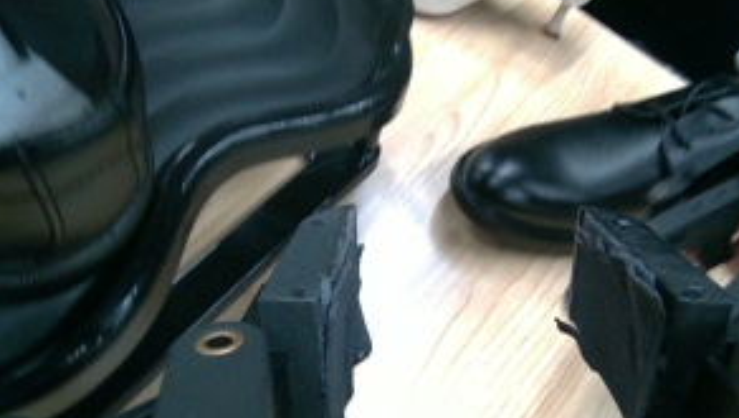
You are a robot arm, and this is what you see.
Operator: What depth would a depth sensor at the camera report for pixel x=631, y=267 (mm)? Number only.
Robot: 81
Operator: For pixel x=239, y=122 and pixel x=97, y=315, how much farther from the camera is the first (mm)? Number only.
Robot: 57
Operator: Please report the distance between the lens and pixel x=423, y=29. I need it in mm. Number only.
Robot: 476
